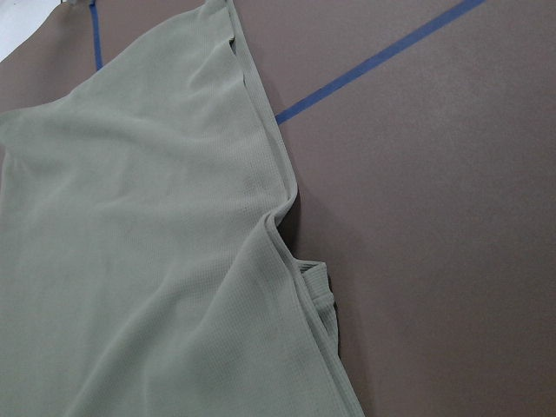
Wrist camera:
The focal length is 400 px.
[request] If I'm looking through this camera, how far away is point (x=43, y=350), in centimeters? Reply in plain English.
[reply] Roughly 35.8 centimeters from the viewpoint.
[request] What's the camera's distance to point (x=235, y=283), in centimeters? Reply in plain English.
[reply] Looks like 27.9 centimeters.
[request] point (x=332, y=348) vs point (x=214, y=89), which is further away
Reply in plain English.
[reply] Point (x=214, y=89) is further away.
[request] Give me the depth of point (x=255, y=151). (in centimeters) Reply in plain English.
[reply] Estimated at 31.9 centimeters.
